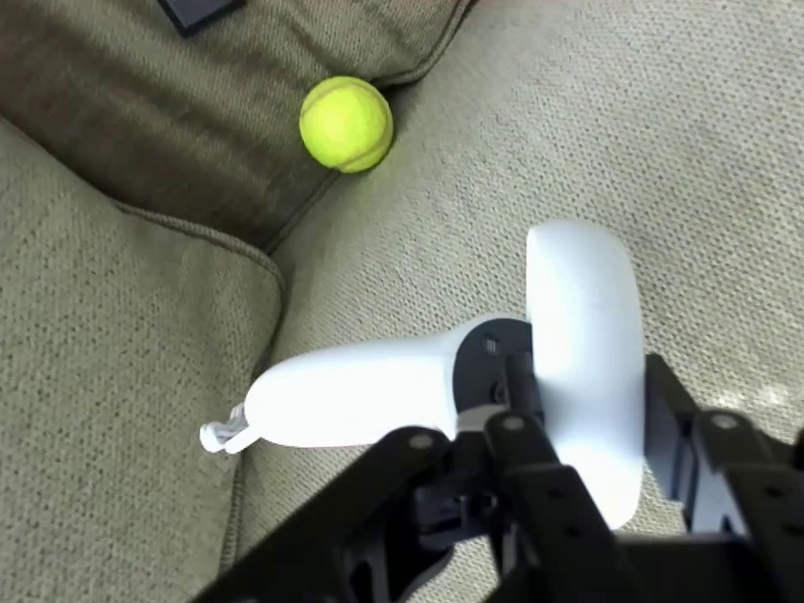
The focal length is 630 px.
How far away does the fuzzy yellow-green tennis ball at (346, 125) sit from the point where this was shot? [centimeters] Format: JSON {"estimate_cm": 41}
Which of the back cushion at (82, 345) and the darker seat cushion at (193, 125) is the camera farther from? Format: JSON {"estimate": "darker seat cushion"}
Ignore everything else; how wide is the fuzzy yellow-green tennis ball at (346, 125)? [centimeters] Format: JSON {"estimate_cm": 6}
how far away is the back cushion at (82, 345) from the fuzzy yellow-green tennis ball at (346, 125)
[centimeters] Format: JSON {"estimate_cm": 21}
